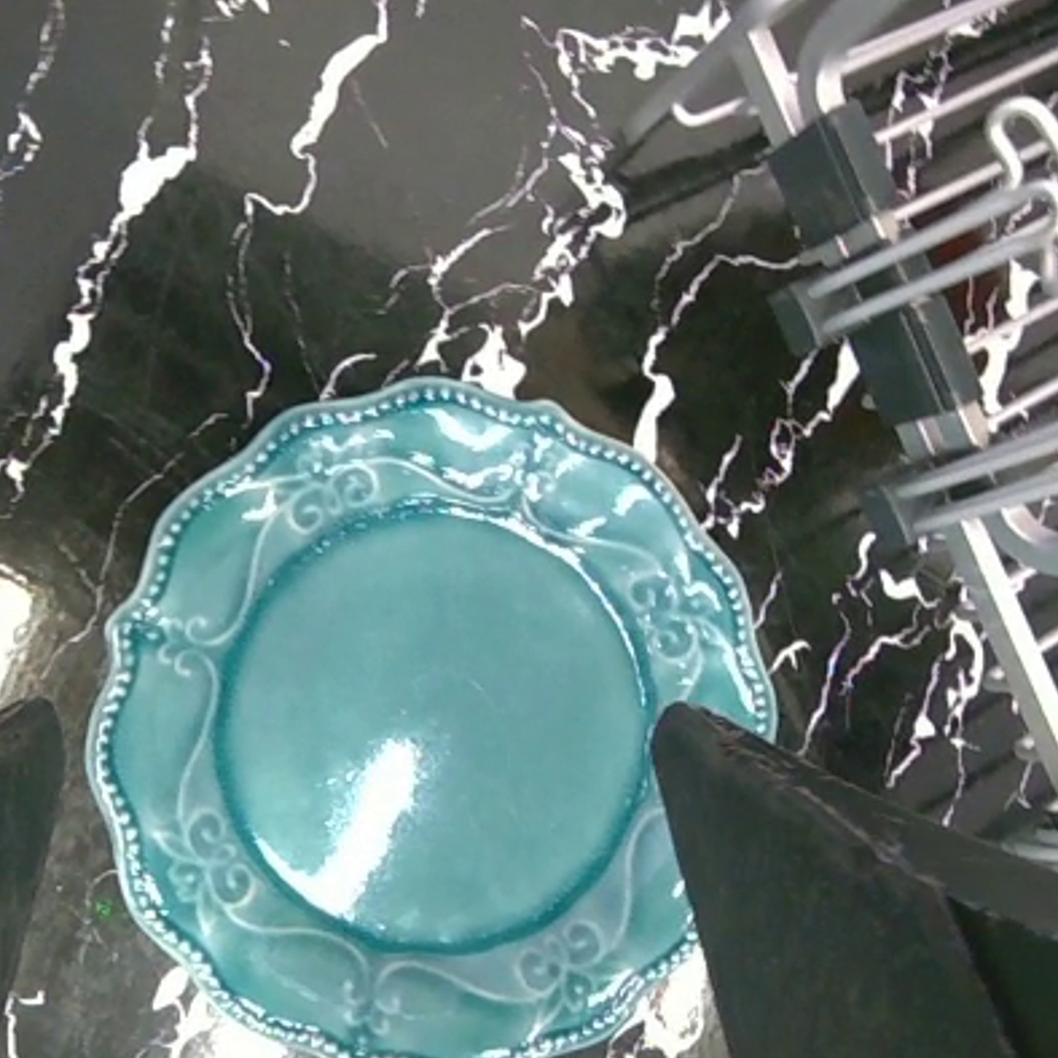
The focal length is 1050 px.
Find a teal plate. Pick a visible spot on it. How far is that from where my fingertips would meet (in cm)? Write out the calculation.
Where the fingertips would meet: pixel (366, 734), depth ≈ 14.9 cm
Teal plate: pixel (430, 737), depth ≈ 32.4 cm
Forward = object depth - fingertip depth = 32.4 - 14.9 = 17.5 cm
Right of the fingertips ≈ 1.8 cm
Down from the fingertips ≈ 2.4 cm
Straight-line distance = sqrt(forward^2 + right^2 + down^2) = sqrt(17.5^2 + 1.8^2 + 2.4^2) = 17.8 cm
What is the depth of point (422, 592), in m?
0.32
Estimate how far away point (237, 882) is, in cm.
30.3
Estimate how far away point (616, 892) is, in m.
0.33
